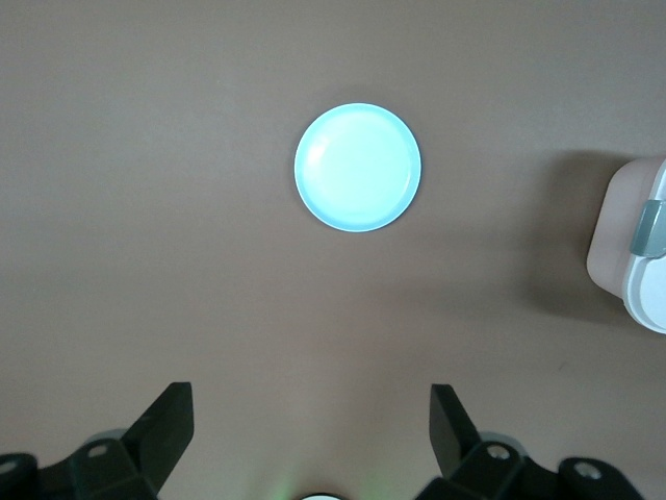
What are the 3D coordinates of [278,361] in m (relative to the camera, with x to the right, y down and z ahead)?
(-0.096, 0.179, 0.671)

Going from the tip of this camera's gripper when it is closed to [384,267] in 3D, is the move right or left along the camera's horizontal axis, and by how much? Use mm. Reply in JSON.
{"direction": "right", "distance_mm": 86}

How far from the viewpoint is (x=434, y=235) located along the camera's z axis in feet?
2.042

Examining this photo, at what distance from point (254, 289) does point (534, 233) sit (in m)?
0.445

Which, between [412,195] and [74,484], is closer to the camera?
[74,484]

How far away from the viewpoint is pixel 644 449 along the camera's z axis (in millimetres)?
670

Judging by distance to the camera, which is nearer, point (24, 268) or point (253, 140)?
point (253, 140)

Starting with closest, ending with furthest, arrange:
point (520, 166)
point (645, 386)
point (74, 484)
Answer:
point (74, 484) < point (520, 166) < point (645, 386)

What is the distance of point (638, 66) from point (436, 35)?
0.945ft

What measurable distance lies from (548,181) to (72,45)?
0.739 m

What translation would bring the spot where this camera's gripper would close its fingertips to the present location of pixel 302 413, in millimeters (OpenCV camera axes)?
(-48, 208, 521)

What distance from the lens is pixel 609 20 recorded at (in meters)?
0.558

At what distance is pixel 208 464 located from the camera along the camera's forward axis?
0.712m

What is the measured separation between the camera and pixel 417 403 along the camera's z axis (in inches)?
26.49

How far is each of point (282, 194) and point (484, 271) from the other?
33.6cm

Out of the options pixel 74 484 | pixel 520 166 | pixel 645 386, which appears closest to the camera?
pixel 74 484

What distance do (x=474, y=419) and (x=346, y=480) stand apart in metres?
0.248

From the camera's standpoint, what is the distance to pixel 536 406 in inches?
26.17

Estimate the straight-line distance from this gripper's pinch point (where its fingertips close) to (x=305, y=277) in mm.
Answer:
481

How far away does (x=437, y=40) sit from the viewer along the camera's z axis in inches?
22.53

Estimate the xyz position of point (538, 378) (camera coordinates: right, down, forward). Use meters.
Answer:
(0.331, 0.203, 0.656)

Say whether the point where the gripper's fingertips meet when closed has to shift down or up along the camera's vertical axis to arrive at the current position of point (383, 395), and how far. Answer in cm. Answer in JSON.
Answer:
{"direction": "down", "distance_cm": 17.3}

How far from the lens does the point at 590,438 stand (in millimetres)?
671

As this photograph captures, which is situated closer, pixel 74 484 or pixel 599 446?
pixel 74 484

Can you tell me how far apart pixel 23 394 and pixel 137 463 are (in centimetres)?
79.1

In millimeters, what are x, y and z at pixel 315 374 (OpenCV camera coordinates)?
(-34, 200, 672)

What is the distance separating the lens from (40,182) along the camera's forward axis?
63.5 centimetres
